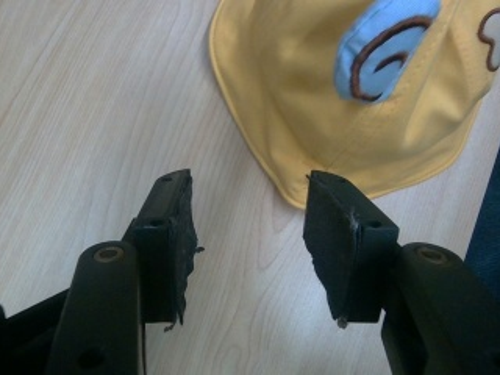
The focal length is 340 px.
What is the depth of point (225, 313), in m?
0.231
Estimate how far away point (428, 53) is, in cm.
14.1
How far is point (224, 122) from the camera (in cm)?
24.8
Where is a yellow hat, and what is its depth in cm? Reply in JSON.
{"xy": [355, 77], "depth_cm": 12.7}
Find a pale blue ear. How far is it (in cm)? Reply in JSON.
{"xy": [380, 42], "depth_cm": 11.7}
